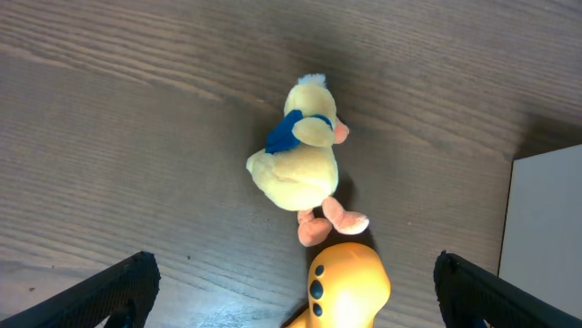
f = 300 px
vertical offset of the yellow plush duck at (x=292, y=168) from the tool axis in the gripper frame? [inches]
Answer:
For the arm to point straight at the yellow plush duck at (x=292, y=168), its up/down shift in the tool frame is 1.2 inches down.
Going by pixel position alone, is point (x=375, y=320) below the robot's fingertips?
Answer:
Yes.
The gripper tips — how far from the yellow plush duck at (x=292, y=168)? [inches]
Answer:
The yellow plush duck at (x=292, y=168) is 5.4 inches away.
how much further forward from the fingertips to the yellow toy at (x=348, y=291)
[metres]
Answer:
0.084 metres in the pointing direction.
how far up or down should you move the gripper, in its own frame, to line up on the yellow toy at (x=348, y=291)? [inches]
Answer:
The TCP, moving up or down in the gripper's own frame to center on the yellow toy at (x=348, y=291), needs to go 4.2 inches down.
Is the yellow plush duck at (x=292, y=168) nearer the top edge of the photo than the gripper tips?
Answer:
Yes.
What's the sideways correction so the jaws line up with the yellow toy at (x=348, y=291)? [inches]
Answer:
My estimate is 1.6 inches right.
